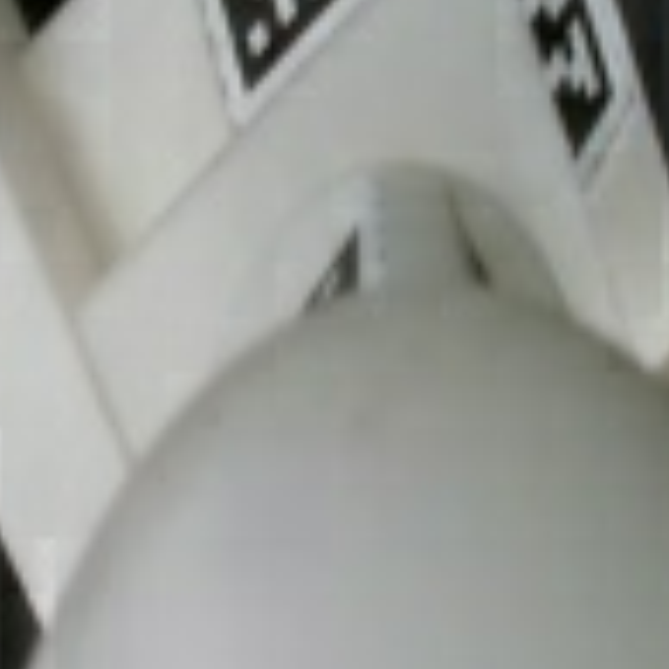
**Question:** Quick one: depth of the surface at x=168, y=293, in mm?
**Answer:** 129

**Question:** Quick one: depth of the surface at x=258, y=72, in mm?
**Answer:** 165

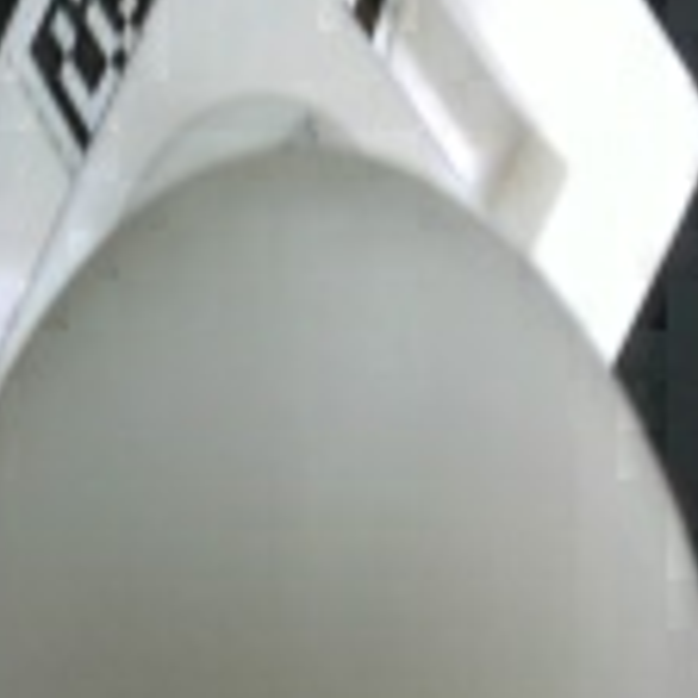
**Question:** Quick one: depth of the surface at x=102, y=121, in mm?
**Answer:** 129

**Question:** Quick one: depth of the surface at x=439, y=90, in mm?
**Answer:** 195

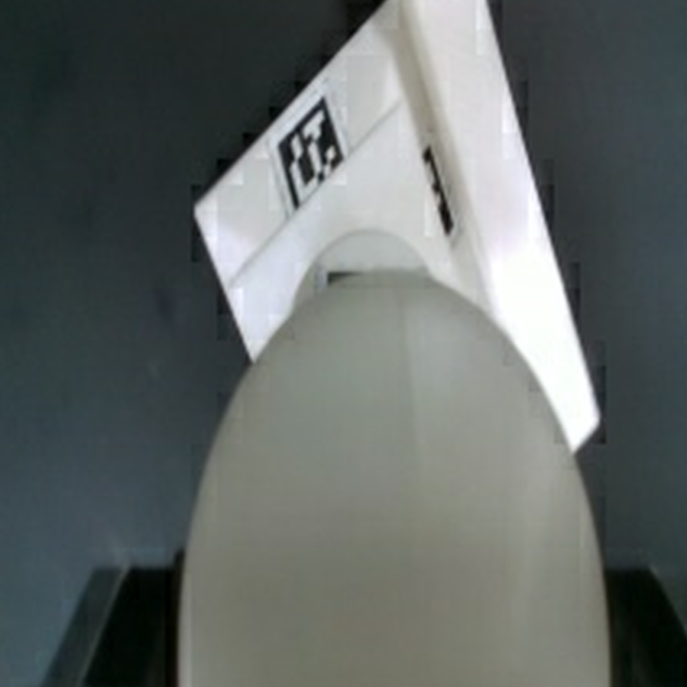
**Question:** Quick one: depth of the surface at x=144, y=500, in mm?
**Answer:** 215

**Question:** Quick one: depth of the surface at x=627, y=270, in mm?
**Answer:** 211

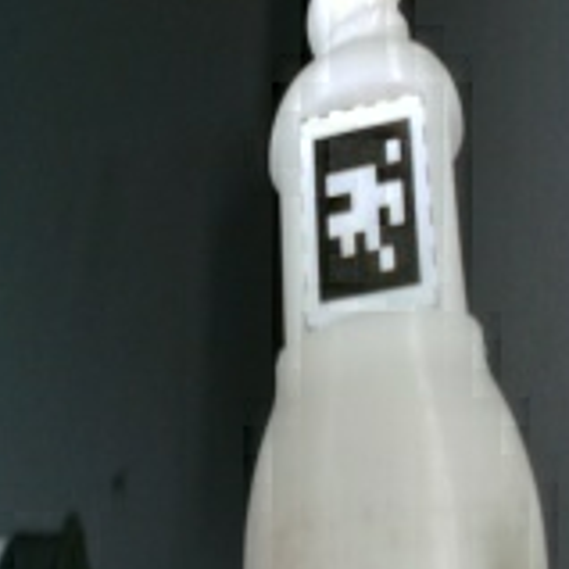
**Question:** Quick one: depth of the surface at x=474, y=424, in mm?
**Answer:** 98

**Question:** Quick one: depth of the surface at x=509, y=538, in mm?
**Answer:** 94

